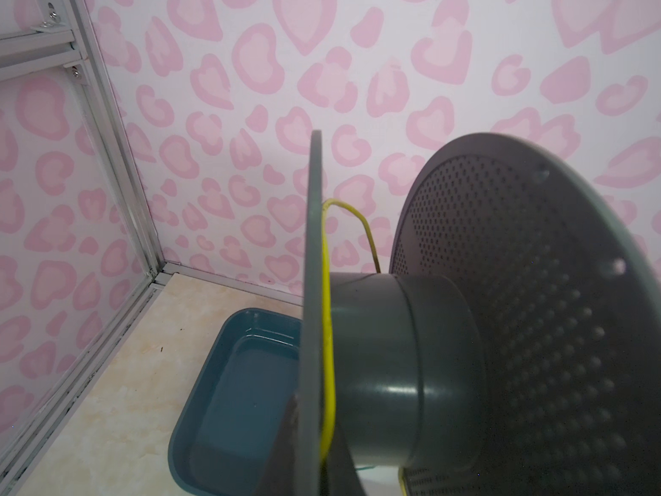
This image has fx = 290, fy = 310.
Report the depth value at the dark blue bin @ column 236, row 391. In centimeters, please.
45.1
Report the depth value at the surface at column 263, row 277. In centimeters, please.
61.2
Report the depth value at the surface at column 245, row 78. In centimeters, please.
37.5
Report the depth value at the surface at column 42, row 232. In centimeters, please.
37.6
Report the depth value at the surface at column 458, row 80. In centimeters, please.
35.2
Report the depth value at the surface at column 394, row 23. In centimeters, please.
32.6
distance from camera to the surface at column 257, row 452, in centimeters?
40.3
